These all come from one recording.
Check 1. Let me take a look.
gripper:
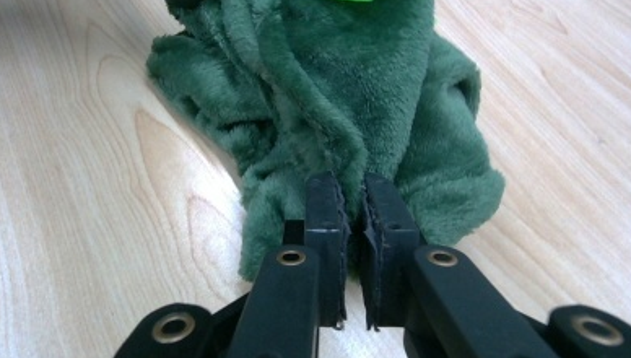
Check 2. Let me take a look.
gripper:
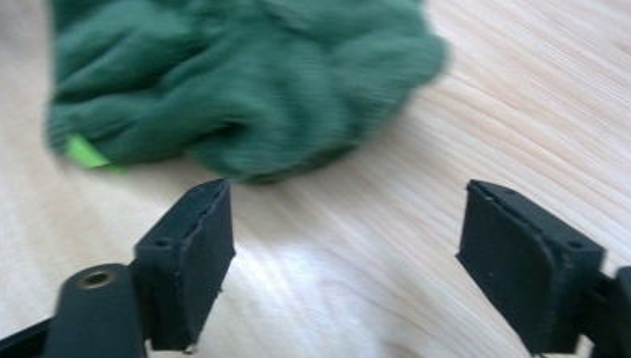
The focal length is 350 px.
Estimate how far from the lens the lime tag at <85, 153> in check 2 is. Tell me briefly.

14.1 cm or so.

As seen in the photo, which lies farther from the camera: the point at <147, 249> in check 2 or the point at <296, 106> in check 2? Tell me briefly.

The point at <296, 106> in check 2 lies farther out.

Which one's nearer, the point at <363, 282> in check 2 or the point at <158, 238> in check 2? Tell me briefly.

Pretty sure it's the point at <158, 238> in check 2.

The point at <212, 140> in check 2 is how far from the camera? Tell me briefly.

Roughly 12.6 cm.

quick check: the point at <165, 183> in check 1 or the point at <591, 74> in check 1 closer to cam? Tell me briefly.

The nearer one is the point at <165, 183> in check 1.

